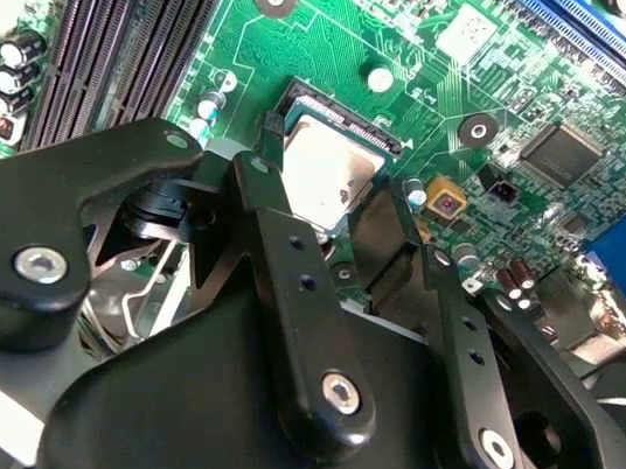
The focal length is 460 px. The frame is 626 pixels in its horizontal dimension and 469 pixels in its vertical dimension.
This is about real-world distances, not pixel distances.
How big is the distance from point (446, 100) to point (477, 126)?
1.4 cm

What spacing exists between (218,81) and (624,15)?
11.2cm

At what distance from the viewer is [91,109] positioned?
0.14 metres

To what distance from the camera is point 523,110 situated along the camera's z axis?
144mm

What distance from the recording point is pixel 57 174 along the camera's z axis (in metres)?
0.08

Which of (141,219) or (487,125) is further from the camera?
(487,125)

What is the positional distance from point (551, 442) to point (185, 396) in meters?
0.09

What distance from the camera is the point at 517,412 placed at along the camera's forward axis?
111 millimetres

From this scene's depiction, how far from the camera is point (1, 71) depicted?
0.13 metres

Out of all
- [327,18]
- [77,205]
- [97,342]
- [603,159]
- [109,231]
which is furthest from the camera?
[97,342]

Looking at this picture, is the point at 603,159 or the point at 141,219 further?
the point at 603,159

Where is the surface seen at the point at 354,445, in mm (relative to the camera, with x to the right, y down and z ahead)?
(5, 28, 62)

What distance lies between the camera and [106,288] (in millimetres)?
211

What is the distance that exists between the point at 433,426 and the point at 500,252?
116 mm

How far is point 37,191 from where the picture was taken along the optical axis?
0.07 m

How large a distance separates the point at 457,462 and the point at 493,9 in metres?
0.12

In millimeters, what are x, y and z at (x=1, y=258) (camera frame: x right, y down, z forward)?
(-42, 3, 60)

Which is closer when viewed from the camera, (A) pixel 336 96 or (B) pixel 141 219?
(B) pixel 141 219

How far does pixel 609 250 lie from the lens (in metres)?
0.17

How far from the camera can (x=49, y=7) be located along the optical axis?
0.421ft

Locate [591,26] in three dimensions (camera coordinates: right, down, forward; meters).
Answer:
(0.071, -0.054, 0.118)

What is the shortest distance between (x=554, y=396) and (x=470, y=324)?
2.6 centimetres

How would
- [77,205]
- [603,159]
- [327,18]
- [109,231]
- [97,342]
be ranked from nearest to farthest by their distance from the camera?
[77,205] → [109,231] → [327,18] → [603,159] → [97,342]
